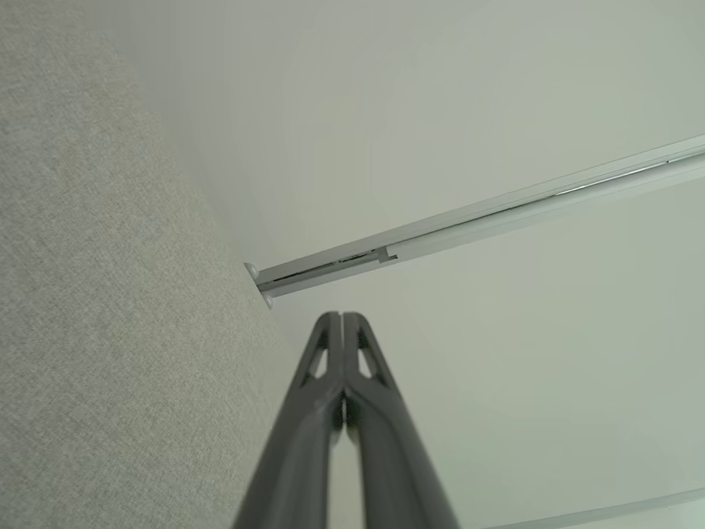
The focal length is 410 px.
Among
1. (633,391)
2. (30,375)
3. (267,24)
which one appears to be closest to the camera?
(30,375)

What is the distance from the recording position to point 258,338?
0.379 m

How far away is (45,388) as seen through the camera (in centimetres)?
15.7

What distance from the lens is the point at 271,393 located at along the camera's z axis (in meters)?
0.361

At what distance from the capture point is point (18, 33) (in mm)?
216

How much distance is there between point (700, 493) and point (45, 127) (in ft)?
5.205

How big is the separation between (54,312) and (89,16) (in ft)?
0.808

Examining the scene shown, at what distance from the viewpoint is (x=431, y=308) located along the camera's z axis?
2.681 feet

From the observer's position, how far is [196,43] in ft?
1.964

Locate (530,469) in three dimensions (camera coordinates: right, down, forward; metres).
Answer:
(0.484, 0.556, 1.044)

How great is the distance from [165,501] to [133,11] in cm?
63.6

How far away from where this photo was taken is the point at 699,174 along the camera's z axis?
2.149 feet

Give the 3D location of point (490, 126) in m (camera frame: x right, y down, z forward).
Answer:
(0.224, -0.221, 0.669)

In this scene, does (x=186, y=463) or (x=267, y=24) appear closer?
(x=186, y=463)

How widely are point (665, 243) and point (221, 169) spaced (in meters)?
0.797

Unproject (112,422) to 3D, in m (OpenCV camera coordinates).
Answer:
(-0.112, 0.074, 0.181)

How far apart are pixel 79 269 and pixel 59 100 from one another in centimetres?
10.5

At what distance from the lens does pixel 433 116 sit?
659mm

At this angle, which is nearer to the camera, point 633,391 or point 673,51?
point 673,51

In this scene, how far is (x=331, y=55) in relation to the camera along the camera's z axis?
615 millimetres

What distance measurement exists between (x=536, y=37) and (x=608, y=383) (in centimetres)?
74.0

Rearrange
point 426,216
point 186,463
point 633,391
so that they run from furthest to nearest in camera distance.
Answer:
1. point 633,391
2. point 426,216
3. point 186,463

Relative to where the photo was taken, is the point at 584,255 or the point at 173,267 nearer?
the point at 173,267
